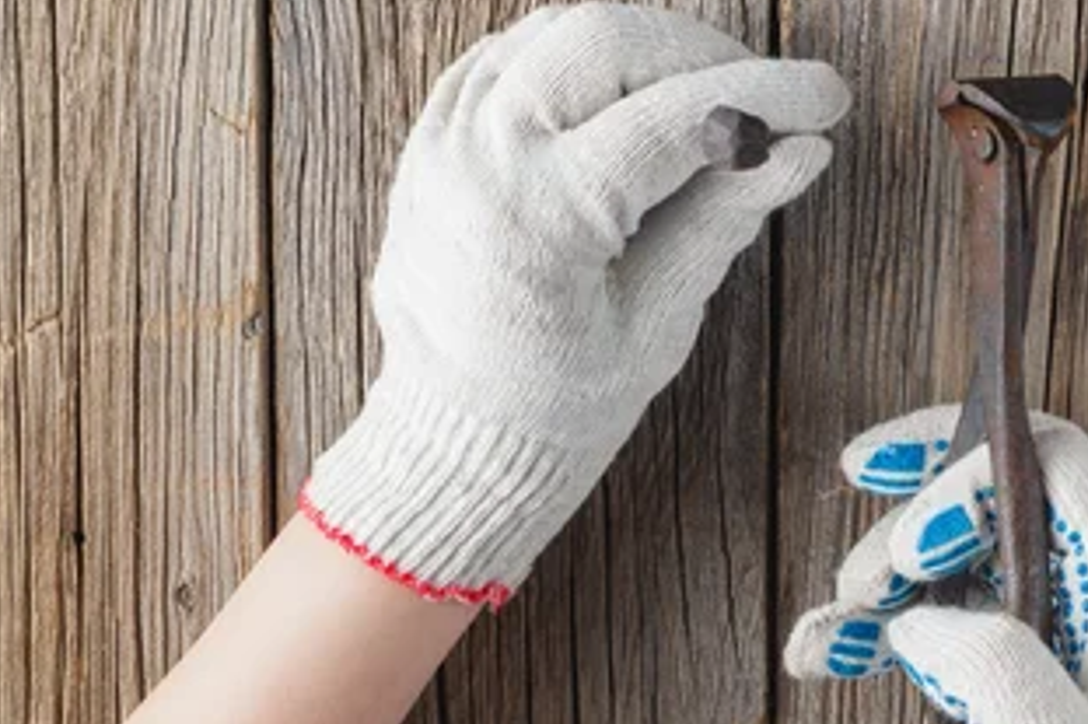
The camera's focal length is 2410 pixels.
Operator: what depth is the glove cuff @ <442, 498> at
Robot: 75.1 centimetres
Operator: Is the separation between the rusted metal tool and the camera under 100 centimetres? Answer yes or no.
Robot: yes
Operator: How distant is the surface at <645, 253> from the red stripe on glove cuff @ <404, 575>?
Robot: 12.6 centimetres
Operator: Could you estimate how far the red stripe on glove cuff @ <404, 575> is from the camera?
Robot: 75.0 centimetres
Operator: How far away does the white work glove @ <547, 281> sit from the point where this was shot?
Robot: 74.2 centimetres
